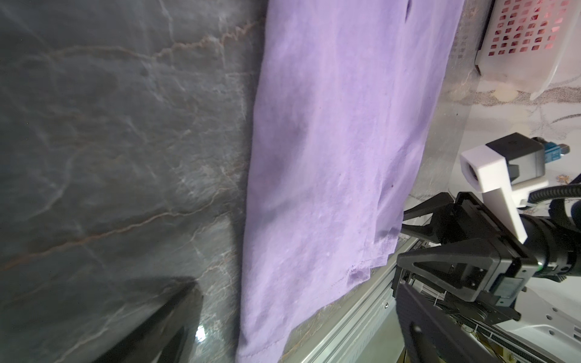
left or right of the gripper, the lavender cloth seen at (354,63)? Answer in a sentence.
=> Horizontally, the lavender cloth is offset from the gripper to the right.
Identify whether the end effector should move up or down in the wrist image to point at the lavender cloth. Answer in a sentence.
=> Judging by the wrist camera, the tool tip reaches alignment with the lavender cloth by moving up.
How far forward along the approach axis does the lavender cloth sit relative to the gripper's fingertips? Answer in a sentence.
=> Moving straight along its axis, the tool tip reaches the level of the lavender cloth after 6.0 cm.
